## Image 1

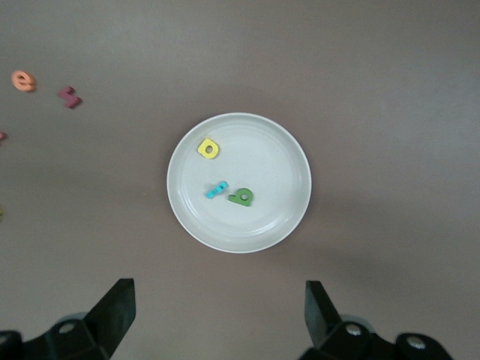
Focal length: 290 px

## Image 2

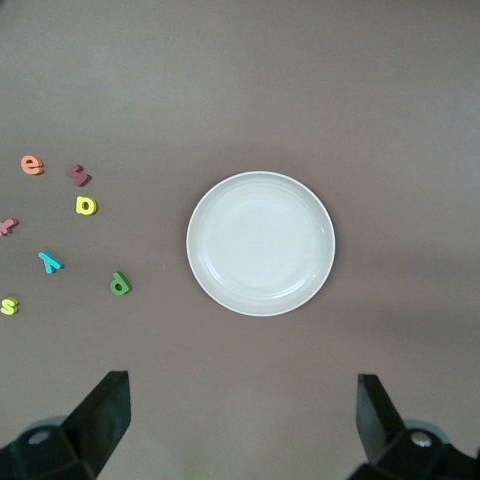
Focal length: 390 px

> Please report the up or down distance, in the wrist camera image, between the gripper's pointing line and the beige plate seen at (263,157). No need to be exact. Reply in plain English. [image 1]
In the gripper frame, the vertical correction needed to align with the beige plate seen at (263,157) is 6cm up.
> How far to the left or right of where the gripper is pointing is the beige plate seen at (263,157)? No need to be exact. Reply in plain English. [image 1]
The lateral offset of the beige plate seen at (263,157) from the gripper fingertips is 4cm right.
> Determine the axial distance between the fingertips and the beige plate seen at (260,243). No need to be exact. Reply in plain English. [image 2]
The remaining forward travel before the fingers are even with the beige plate seen at (260,243) is 38cm.
